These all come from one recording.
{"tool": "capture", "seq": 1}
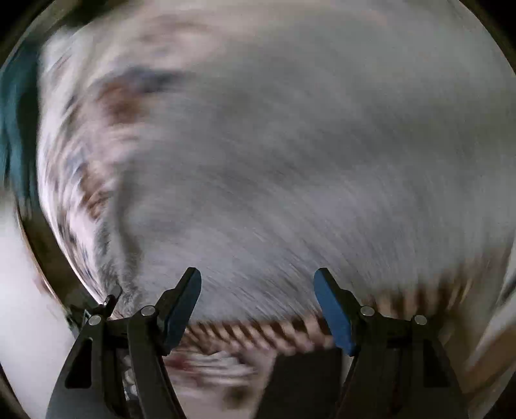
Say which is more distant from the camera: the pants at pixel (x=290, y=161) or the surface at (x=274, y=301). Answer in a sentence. Of the pants at pixel (x=290, y=161) and the surface at (x=274, y=301), the one sitting further away is the surface at (x=274, y=301).
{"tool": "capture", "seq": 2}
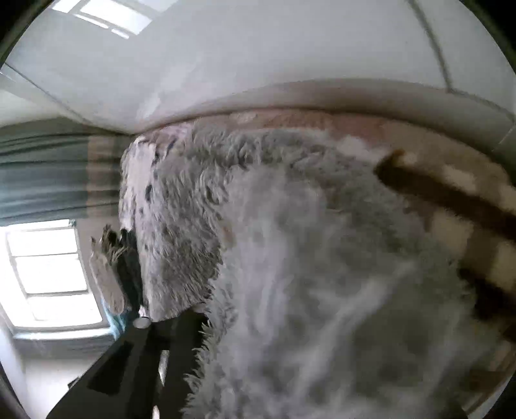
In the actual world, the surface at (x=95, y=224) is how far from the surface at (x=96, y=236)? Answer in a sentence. Between the surface at (x=95, y=224) and the surface at (x=96, y=236), the distance is 4.8 in.
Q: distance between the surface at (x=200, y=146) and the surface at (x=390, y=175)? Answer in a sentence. The surface at (x=200, y=146) and the surface at (x=390, y=175) are 5.0 in apart.
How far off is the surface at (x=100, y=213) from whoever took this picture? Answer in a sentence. The range from the camera to the surface at (x=100, y=213) is 48.6 in.
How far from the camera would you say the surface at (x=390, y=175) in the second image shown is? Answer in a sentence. The surface at (x=390, y=175) in the second image shown sits 3.2 in from the camera.
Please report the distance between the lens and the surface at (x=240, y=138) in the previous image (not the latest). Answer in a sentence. The surface at (x=240, y=138) in the previous image (not the latest) lies at roughly 5.0 in from the camera.
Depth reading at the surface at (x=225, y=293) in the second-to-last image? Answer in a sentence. The z-distance from the camera to the surface at (x=225, y=293) in the second-to-last image is 7.6 in.
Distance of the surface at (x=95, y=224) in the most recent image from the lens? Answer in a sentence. The surface at (x=95, y=224) in the most recent image sits 48.9 in from the camera.
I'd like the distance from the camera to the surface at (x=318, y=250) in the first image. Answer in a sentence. The depth of the surface at (x=318, y=250) in the first image is 5.6 in.
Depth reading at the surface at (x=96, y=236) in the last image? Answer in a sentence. The distance between the camera and the surface at (x=96, y=236) in the last image comes out to 50.6 in.
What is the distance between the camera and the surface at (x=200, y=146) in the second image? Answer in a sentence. Seen from the camera, the surface at (x=200, y=146) in the second image lies at a depth of 5.3 in.
